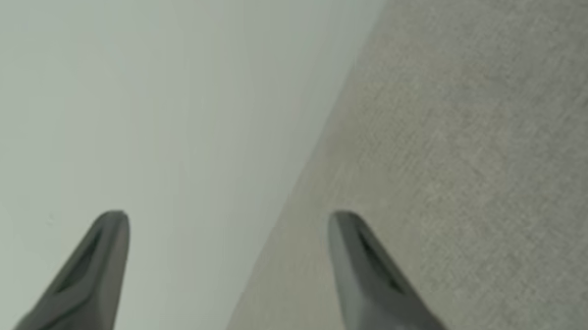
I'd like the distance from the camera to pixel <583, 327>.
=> 166 mm.
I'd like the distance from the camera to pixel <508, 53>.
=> 240 mm.
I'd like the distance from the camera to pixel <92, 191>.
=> 666 mm.
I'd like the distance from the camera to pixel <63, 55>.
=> 578 mm.
